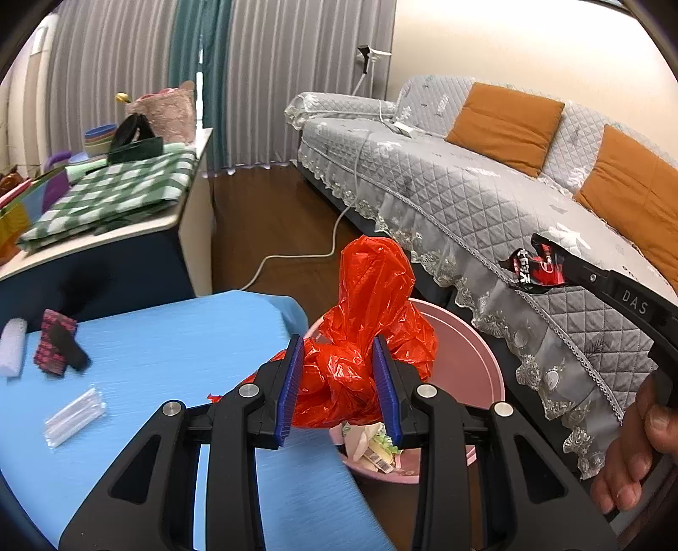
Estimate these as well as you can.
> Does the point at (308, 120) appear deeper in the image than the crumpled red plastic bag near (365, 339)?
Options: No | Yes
Yes
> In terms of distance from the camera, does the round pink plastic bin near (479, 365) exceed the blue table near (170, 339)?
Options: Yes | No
Yes
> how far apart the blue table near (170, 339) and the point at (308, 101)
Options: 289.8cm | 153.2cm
153.2cm
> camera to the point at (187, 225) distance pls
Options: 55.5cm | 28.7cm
28.7cm
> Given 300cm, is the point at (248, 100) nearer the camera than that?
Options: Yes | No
Yes
